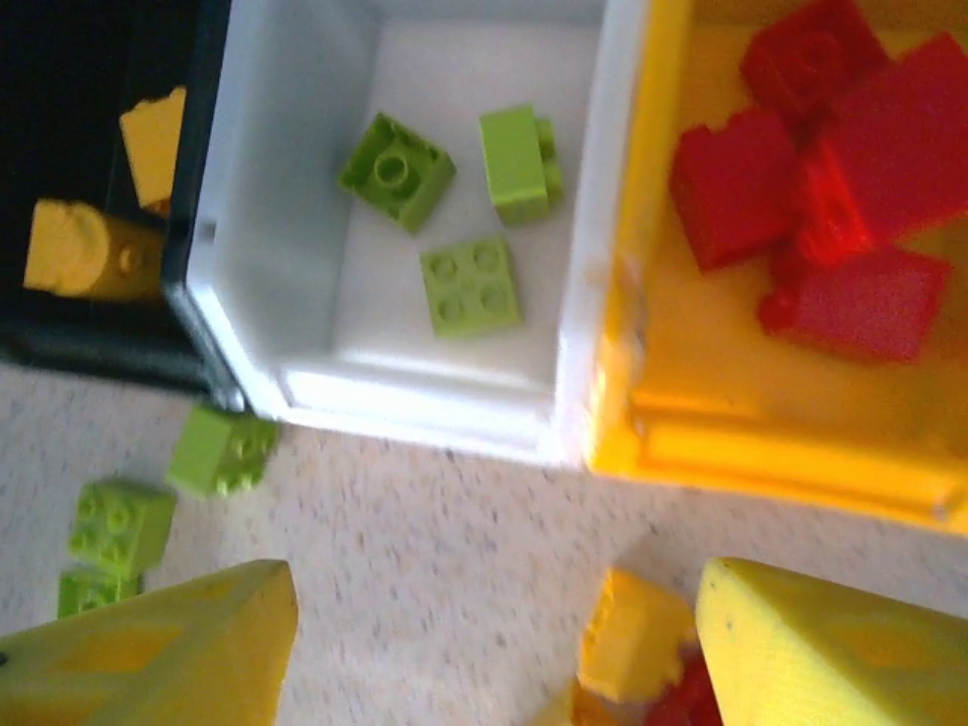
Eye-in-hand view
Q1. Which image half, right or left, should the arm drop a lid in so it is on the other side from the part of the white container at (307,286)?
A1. right

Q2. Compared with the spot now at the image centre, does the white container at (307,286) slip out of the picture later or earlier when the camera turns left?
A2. later

